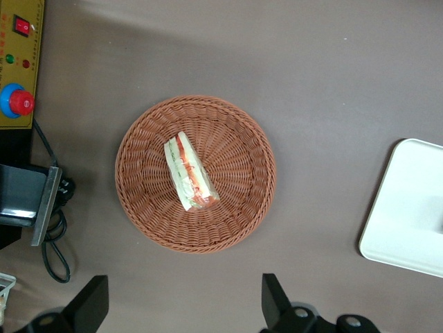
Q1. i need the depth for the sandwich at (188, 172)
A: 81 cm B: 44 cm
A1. B: 44 cm

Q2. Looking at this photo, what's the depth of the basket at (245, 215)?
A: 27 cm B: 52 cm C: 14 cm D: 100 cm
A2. B: 52 cm

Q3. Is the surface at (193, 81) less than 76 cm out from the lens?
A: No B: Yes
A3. B: Yes

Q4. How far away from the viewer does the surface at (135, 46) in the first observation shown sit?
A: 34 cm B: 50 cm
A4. B: 50 cm

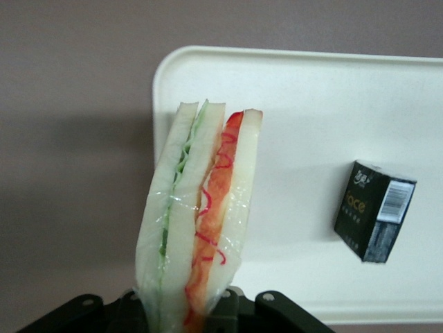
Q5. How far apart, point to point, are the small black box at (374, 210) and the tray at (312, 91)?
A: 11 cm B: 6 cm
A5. A: 11 cm

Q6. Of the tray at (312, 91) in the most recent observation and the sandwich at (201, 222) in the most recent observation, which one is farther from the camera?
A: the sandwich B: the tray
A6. B: the tray

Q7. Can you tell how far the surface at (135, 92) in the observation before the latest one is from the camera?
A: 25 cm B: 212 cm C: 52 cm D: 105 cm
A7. C: 52 cm

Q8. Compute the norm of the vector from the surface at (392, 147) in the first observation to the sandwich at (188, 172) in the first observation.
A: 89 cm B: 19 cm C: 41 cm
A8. C: 41 cm

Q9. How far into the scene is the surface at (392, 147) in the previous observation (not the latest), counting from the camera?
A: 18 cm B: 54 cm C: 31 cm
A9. B: 54 cm

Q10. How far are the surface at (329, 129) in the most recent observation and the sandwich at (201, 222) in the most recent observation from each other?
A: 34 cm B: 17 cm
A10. B: 17 cm

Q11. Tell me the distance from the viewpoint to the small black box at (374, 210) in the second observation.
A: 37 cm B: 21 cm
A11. B: 21 cm

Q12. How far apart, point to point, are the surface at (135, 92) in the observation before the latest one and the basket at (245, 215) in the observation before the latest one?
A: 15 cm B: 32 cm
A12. B: 32 cm

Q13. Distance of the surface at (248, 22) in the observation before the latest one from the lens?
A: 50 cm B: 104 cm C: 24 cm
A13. A: 50 cm

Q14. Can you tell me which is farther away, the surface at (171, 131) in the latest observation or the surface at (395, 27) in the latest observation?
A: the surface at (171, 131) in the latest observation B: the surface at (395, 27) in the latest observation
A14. B: the surface at (395, 27) in the latest observation

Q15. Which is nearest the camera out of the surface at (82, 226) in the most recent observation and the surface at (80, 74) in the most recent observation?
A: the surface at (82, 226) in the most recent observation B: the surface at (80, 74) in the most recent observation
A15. B: the surface at (80, 74) in the most recent observation

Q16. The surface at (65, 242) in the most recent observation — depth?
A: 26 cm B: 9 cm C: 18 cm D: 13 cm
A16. A: 26 cm

